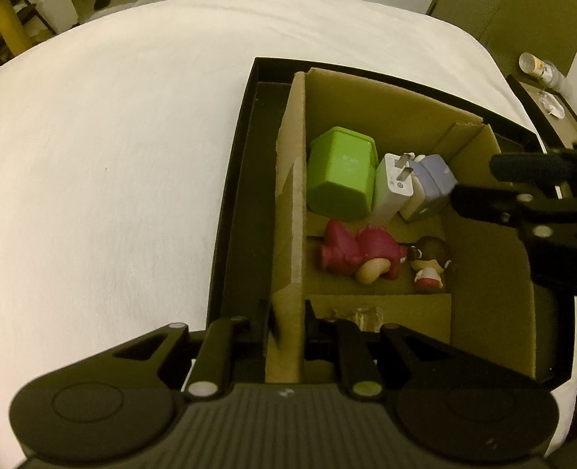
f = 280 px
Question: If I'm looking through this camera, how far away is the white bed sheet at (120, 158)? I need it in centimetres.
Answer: 23.0 cm.

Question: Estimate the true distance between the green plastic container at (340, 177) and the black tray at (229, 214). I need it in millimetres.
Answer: 88 mm.

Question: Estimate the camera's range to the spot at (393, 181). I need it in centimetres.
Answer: 18.1 cm.

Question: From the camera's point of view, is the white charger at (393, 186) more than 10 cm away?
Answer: Yep.

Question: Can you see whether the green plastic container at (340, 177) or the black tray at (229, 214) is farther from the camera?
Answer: The black tray.

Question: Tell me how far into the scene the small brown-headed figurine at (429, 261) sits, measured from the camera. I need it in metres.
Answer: 0.195 m.

